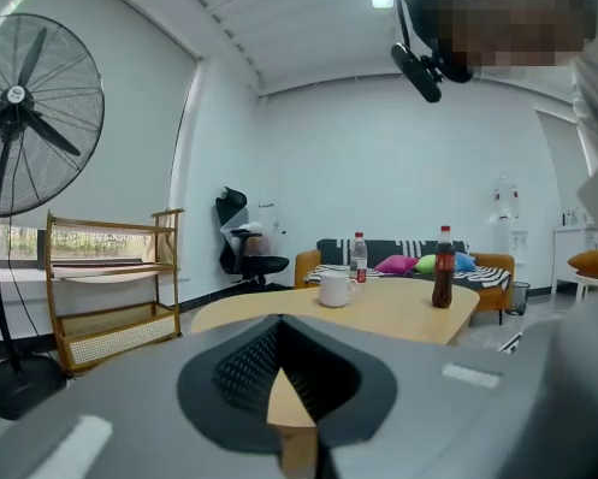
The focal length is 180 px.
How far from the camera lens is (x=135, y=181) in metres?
0.944

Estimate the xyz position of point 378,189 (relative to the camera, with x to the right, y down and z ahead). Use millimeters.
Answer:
(836, -508, 1804)

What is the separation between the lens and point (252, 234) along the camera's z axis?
1.296 metres

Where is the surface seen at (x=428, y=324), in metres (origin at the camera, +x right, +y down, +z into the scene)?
(0.309, 0.202, 0.373)

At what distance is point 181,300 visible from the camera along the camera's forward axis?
119.3 cm

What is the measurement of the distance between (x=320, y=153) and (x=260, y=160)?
0.770m

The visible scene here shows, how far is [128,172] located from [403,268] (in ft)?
7.265

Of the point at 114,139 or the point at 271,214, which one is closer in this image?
the point at 114,139

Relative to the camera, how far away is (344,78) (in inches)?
70.30

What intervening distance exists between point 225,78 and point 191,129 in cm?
96.1

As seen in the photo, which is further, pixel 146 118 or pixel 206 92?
pixel 206 92

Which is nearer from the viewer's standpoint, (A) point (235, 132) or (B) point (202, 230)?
(B) point (202, 230)

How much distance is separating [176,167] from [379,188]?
194.2cm

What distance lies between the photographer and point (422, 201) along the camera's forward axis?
5.540 feet

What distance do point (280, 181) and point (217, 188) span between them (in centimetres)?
80.3

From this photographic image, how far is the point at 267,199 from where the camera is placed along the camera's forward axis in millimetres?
2138

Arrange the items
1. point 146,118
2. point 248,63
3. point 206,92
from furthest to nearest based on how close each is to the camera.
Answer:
1. point 248,63
2. point 206,92
3. point 146,118

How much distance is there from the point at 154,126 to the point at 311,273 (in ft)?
5.703

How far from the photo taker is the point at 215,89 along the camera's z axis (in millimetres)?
1392

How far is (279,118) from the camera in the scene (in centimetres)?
205.3

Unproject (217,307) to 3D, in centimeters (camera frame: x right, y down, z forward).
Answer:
(-21.8, 18.9, 45.1)

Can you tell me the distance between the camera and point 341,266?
1.719 meters

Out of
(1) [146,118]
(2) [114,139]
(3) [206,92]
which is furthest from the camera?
(3) [206,92]
